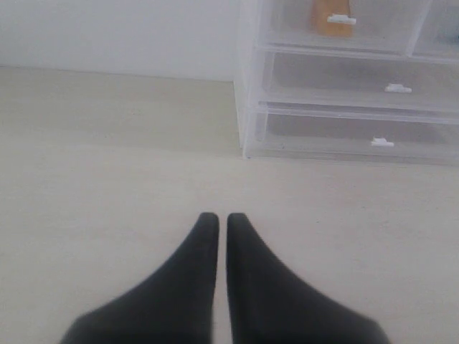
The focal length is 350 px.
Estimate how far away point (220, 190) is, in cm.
39.1
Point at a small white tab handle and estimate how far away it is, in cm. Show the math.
Position in the image: (335, 18)
Endpoints: (328, 17), (356, 20)
Size in pixels = √((356 − 328)² + (20 − 17)²) = 28 px
Real size ≈ 2.9 cm
Depth = focal length × real size ÷ size in pixels = 350 × 2.9 ÷ 28 = 36.2 cm
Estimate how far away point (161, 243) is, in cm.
32.5
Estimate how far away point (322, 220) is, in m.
0.369
